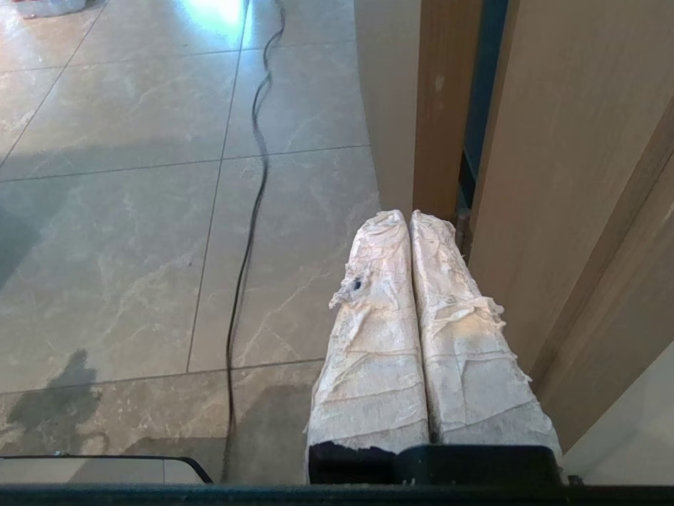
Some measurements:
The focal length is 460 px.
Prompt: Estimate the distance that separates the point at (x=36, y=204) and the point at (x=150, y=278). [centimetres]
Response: 43.6

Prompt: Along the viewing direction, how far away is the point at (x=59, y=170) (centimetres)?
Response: 126.4

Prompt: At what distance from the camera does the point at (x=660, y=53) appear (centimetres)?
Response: 19.8

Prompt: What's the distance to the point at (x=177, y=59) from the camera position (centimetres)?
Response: 162.6

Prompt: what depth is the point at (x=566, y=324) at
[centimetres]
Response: 32.6

